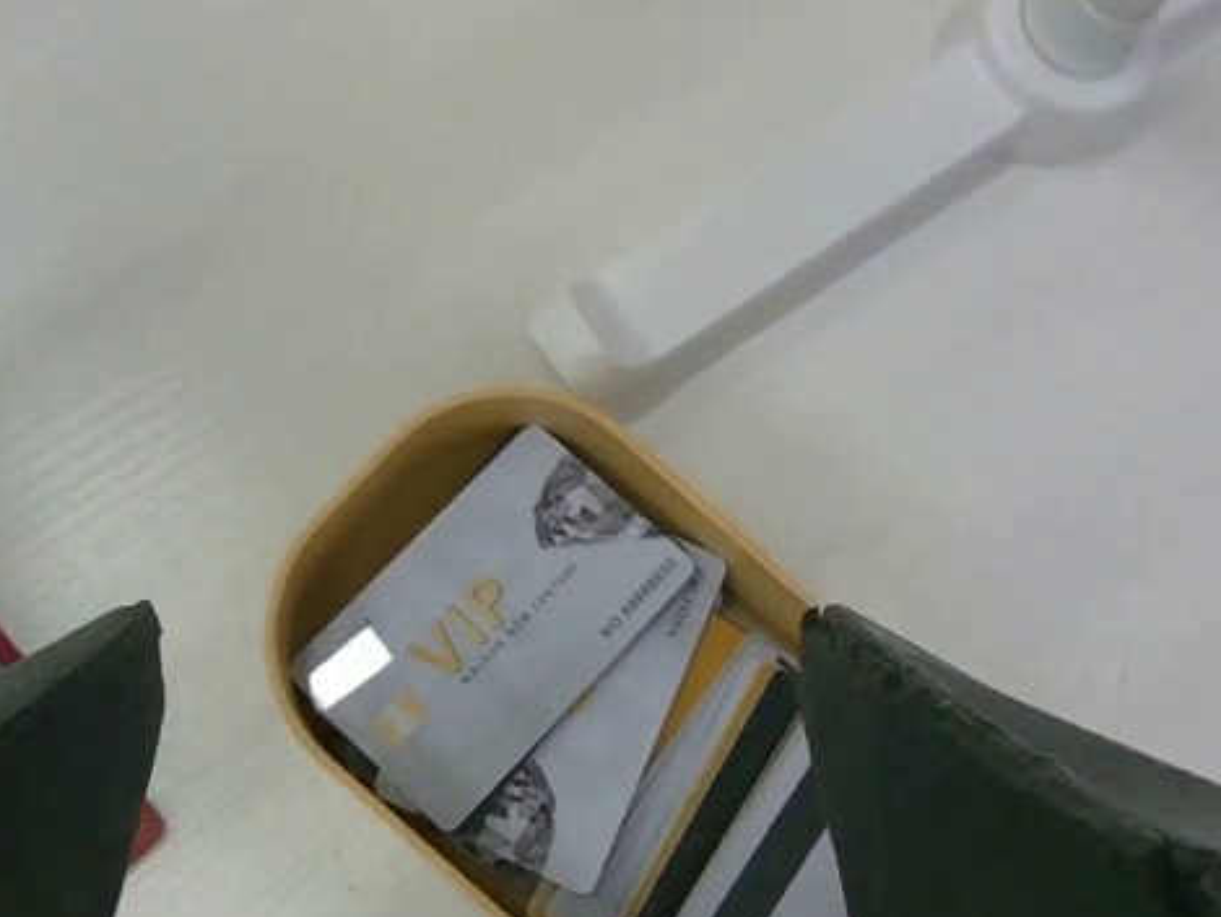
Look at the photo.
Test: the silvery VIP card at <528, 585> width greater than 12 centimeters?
No

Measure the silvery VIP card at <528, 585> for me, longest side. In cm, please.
8.4

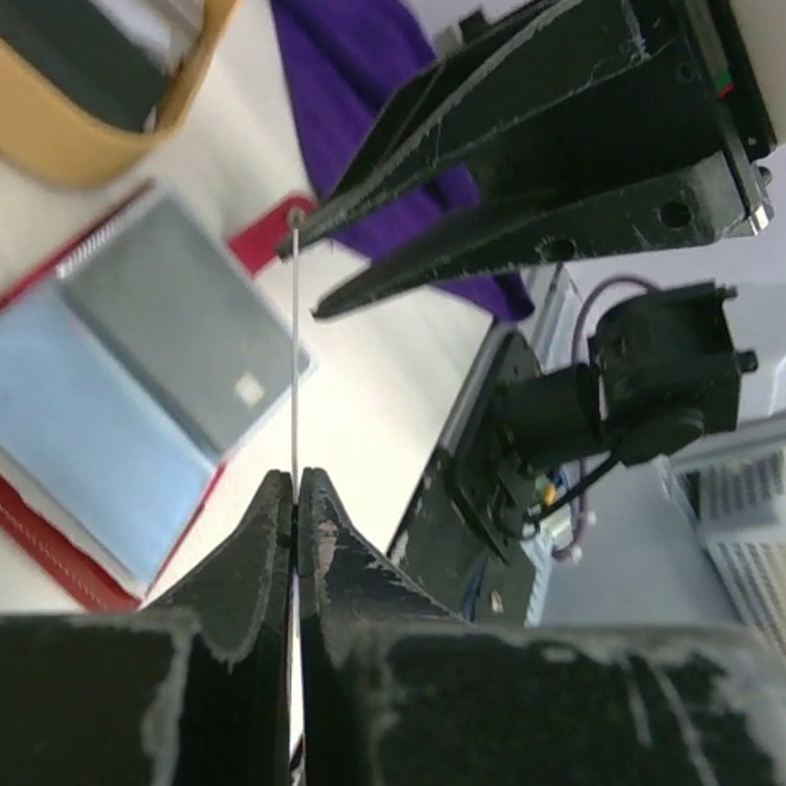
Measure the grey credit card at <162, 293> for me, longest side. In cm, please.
9.2

